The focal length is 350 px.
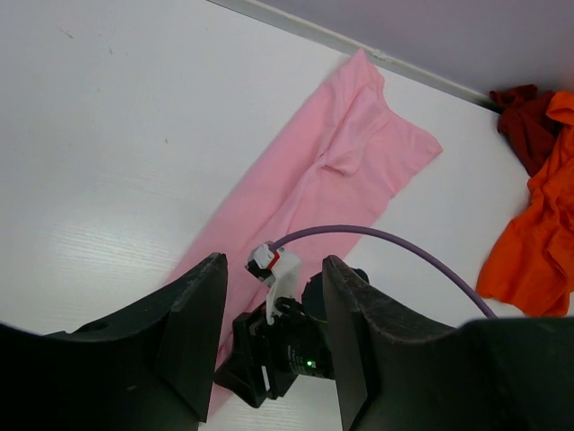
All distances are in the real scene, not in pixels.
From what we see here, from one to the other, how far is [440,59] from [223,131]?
42.8 cm

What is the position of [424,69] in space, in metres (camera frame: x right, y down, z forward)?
(0.259, -0.289, 0.667)

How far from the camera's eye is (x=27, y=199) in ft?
1.35

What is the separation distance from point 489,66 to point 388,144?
253 millimetres

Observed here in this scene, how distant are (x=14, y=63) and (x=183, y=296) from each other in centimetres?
51.1

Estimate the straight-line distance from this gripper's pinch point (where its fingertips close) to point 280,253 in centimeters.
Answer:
21.9

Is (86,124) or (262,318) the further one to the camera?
(86,124)

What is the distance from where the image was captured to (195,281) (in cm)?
10.7

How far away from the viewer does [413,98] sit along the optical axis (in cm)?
64.3

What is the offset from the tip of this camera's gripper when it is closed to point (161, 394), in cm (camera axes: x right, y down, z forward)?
(-2.1, 2.1, -7.6)

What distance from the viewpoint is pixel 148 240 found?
0.45 metres

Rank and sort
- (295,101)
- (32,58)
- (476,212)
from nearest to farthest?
(32,58) < (295,101) < (476,212)

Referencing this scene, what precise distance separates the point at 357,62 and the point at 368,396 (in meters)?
0.62

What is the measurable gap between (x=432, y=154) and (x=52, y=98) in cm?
59.2

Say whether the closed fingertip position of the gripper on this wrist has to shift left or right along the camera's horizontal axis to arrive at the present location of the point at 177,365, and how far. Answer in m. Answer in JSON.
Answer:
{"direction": "left", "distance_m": 0.021}

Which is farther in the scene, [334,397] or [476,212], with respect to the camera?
[476,212]

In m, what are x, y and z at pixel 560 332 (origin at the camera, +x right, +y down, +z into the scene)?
(0.026, 0.011, 0.033)

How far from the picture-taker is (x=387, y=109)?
61.0 cm

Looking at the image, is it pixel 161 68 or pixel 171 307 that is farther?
pixel 161 68

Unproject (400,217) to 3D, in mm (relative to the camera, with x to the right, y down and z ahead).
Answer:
(185, -5, 584)

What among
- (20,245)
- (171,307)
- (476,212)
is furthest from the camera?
(476,212)

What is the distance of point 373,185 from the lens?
57.0 cm

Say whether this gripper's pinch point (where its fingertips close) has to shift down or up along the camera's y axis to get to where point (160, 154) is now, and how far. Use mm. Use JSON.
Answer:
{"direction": "up", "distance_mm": 105}

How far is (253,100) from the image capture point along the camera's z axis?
1.756 ft

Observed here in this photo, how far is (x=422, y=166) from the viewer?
619 mm

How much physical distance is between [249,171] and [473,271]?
0.43 meters

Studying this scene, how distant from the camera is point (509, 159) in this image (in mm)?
700
